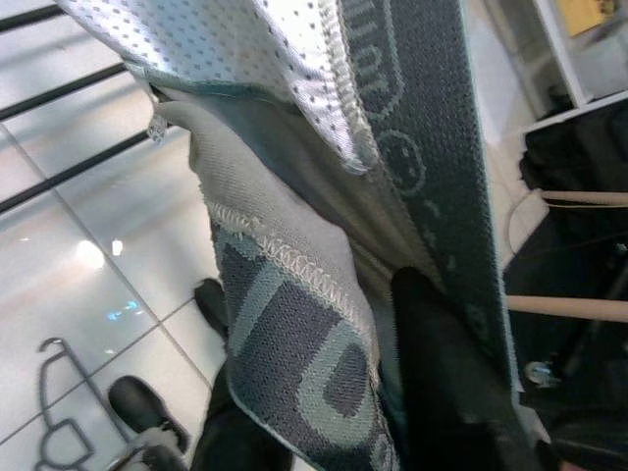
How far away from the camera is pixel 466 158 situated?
0.07 meters

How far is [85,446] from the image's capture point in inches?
25.64

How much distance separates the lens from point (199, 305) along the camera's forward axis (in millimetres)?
766

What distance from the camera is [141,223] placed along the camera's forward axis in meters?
0.74

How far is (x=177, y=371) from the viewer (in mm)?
745

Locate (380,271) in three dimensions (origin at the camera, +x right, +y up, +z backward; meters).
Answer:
(0.015, -0.009, -0.093)

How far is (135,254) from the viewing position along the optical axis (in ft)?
2.41

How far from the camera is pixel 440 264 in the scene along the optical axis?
0.08 metres

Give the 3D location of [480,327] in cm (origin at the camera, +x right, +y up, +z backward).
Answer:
(3.0, -1.7, -7.1)

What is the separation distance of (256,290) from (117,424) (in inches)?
30.23

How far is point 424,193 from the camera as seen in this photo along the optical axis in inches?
2.86

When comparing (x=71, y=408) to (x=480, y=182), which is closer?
(x=480, y=182)

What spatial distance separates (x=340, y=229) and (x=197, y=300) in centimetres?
72.9

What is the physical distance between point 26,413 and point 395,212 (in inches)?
30.71

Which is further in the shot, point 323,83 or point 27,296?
point 27,296

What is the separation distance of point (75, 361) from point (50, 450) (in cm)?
13.6

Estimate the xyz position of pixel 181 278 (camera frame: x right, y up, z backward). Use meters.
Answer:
(-0.262, -0.087, -0.774)

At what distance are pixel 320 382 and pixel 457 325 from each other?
0.03 m

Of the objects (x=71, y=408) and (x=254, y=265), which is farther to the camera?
(x=71, y=408)

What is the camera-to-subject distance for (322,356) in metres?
0.06
